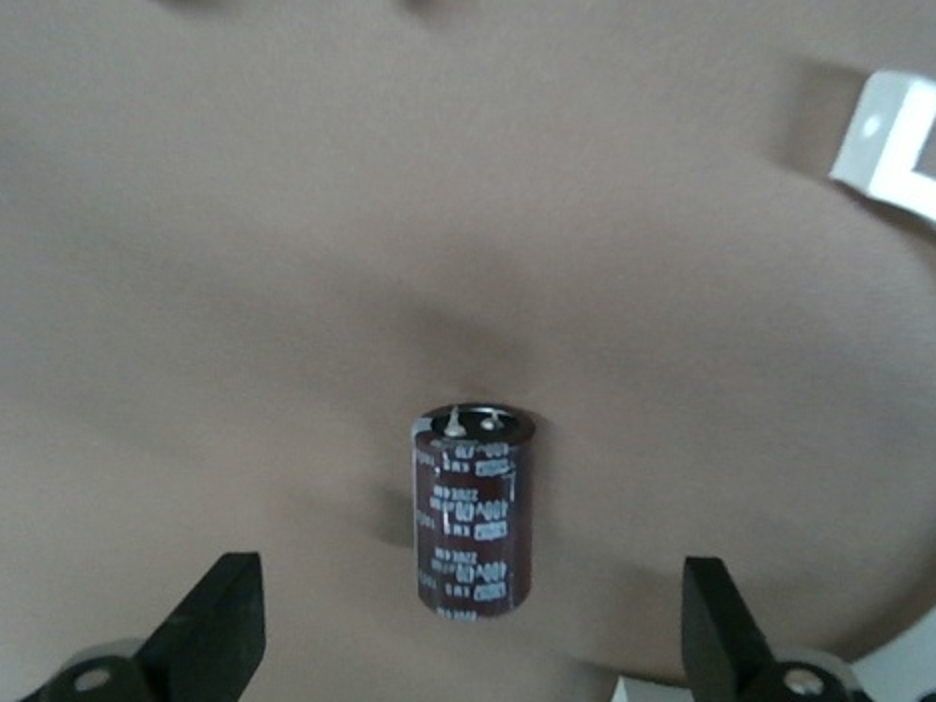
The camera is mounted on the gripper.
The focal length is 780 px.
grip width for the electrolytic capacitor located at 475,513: 3 cm
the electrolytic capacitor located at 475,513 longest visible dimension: 5 cm
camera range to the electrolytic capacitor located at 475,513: 18 cm
